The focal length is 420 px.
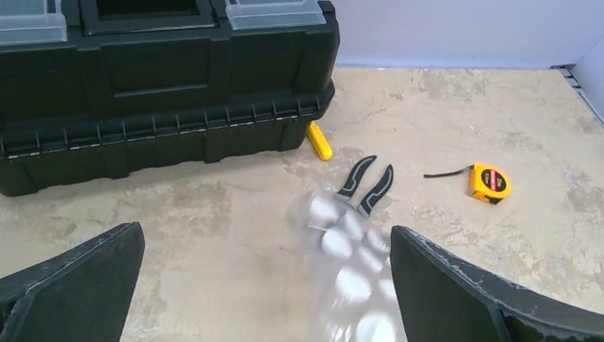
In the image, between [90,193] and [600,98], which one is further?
[600,98]

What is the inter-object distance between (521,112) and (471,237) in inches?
12.35

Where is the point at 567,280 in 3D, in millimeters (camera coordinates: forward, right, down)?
(578, 361, 149)

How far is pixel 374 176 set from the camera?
0.60 meters

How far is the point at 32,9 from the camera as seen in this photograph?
1.192ft

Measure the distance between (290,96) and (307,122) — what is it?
0.07 m

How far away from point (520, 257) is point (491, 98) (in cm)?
31.7

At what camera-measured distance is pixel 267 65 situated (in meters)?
0.44

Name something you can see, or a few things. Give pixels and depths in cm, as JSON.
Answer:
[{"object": "bag", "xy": [353, 279], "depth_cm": 49.4}]

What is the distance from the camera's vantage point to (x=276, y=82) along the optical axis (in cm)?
46.6

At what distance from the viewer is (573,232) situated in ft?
2.06

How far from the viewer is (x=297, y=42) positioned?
43.4cm

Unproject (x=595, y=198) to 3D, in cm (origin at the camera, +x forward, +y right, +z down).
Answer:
(67.9, 47.1, 4.4)

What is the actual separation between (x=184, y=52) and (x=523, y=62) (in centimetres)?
73.6

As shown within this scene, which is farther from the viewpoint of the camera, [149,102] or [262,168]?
[262,168]

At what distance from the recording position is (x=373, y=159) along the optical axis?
616 mm

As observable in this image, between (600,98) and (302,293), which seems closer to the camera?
(302,293)

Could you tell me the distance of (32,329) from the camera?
0.08m
